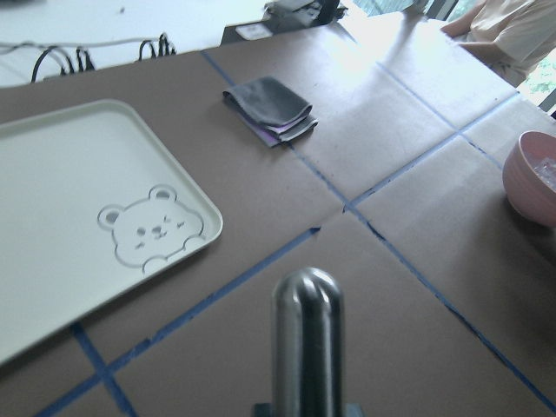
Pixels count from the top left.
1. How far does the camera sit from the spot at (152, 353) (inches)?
Around 15.4 in
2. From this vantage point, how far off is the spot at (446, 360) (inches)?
Around 19.8 in
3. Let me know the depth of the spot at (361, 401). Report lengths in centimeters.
Around 43.5 cm
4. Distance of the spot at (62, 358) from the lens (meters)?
Around 0.362 m
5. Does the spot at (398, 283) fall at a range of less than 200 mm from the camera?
No
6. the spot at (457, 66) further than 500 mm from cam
Yes
